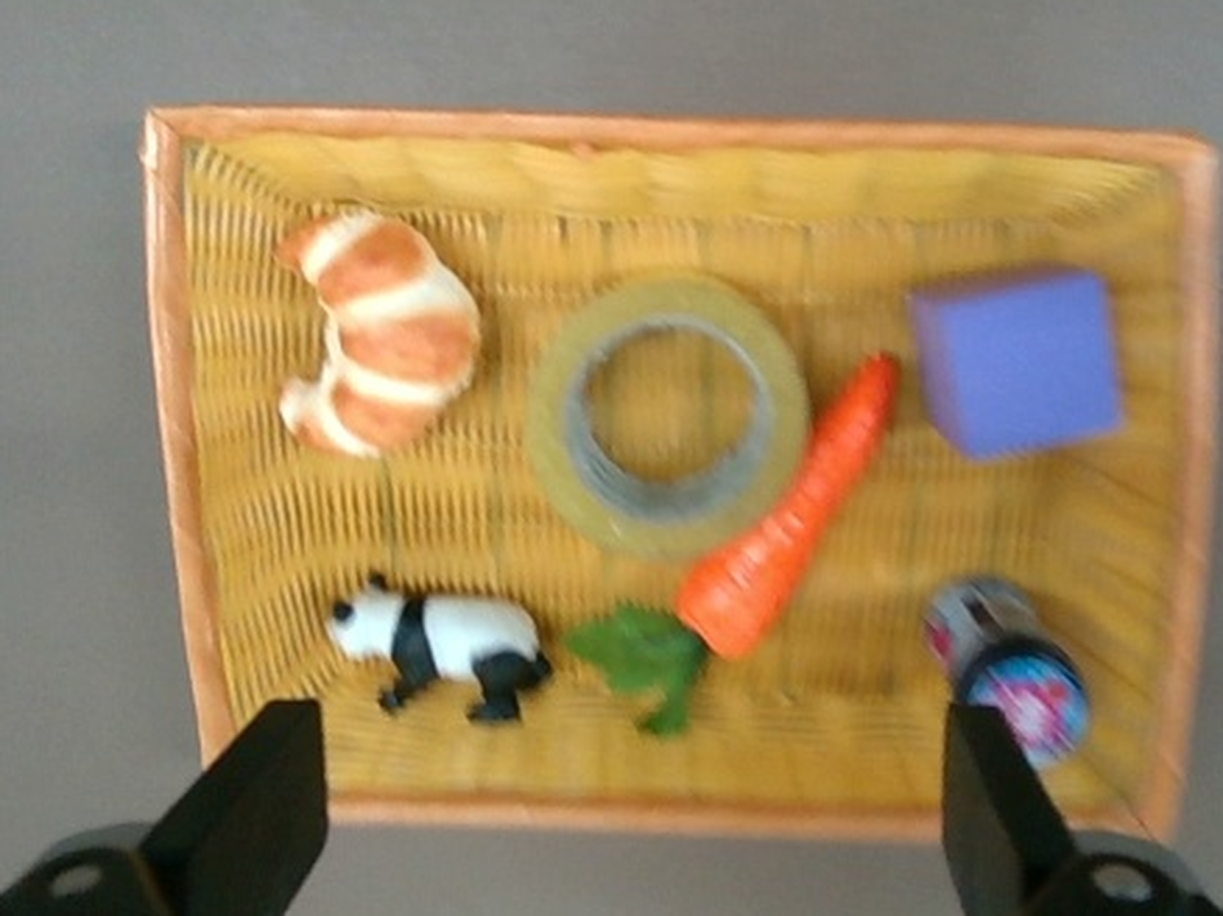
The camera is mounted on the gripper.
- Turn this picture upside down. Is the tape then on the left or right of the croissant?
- Left.
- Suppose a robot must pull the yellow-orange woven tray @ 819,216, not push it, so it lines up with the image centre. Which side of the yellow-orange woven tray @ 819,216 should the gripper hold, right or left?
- Left.
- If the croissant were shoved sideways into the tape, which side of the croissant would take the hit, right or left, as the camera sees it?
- Right.
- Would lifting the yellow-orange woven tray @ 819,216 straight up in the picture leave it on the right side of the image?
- Yes.
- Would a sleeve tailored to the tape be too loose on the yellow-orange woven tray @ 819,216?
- No.
